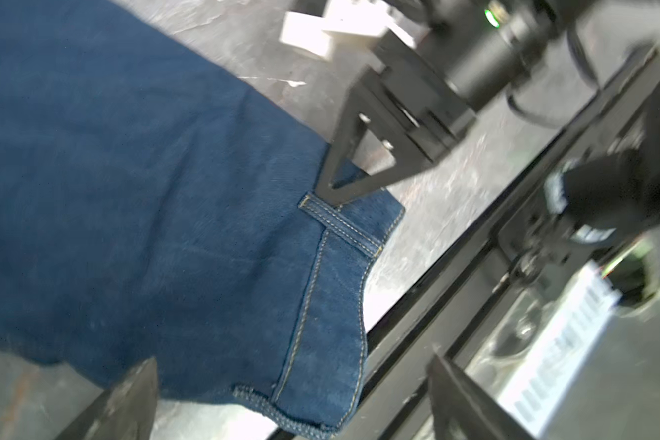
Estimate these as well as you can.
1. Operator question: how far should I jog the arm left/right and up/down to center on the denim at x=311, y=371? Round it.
0.01 meters right; 0.09 meters down
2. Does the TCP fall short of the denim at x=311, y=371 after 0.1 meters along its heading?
No
